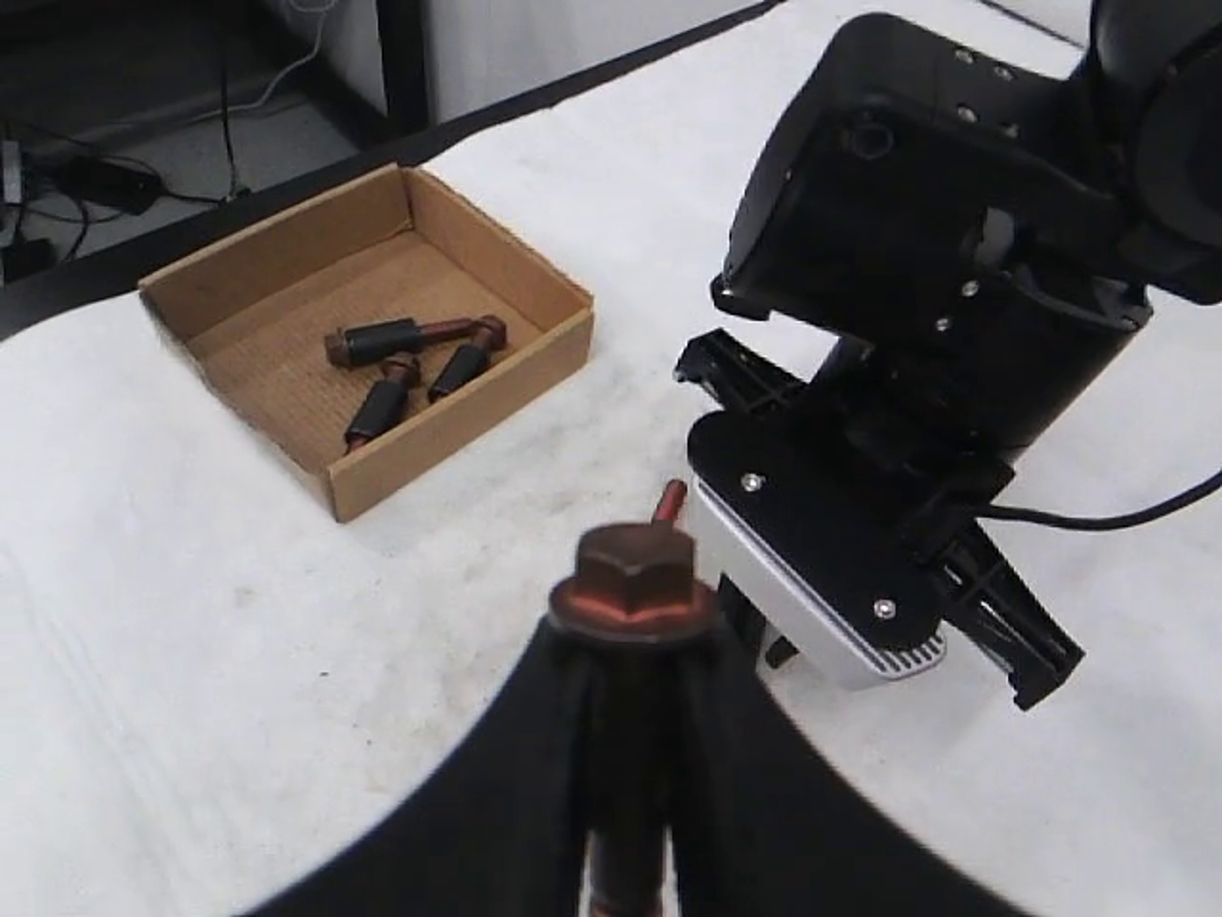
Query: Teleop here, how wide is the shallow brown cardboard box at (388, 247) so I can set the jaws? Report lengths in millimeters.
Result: Approximately 161 millimeters.
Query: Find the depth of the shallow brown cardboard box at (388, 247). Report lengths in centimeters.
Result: The camera is 53.1 centimeters from the shallow brown cardboard box at (388, 247).
